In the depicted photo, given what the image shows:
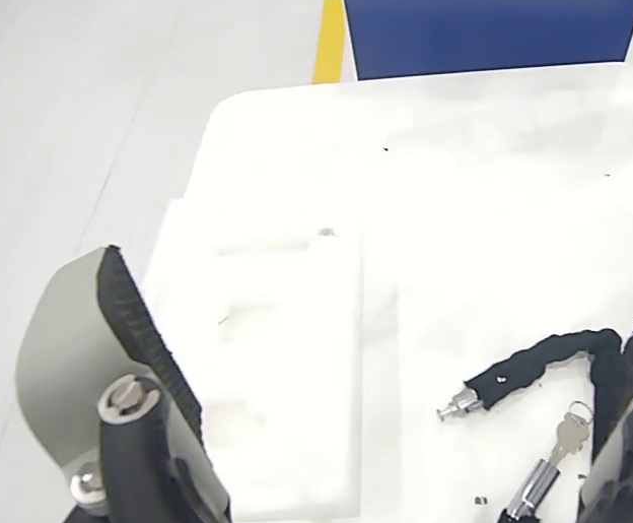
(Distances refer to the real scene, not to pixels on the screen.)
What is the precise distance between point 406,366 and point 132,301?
0.335 metres

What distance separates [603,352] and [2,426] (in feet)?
4.182

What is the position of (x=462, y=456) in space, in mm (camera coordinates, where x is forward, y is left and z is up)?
(362, -112, -152)

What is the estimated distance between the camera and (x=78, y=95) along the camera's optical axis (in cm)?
190.6

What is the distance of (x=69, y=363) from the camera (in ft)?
0.305

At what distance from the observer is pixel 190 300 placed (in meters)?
0.467

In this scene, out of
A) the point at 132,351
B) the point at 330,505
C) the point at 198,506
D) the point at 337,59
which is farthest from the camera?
the point at 337,59

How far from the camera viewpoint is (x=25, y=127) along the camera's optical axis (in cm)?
185.7

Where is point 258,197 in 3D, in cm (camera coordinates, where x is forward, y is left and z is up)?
(52.5, 6.0, 6.7)

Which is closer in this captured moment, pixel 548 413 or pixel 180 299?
pixel 548 413

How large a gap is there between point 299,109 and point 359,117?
0.085 meters

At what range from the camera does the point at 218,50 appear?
6.279 ft

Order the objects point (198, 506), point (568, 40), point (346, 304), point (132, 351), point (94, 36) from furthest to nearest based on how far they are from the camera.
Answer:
point (94, 36)
point (568, 40)
point (346, 304)
point (132, 351)
point (198, 506)

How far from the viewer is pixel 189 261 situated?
494 mm

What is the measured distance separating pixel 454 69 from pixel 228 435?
59.9 centimetres

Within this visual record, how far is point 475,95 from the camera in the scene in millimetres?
604

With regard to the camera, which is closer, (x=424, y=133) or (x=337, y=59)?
(x=424, y=133)

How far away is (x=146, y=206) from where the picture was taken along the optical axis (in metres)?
1.489

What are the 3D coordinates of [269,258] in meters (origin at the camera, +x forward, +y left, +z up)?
(0.481, 0.044, 0.003)

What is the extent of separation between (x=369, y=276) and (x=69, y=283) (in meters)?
0.386

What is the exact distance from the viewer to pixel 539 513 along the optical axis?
32.6 centimetres

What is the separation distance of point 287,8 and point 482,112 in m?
1.675
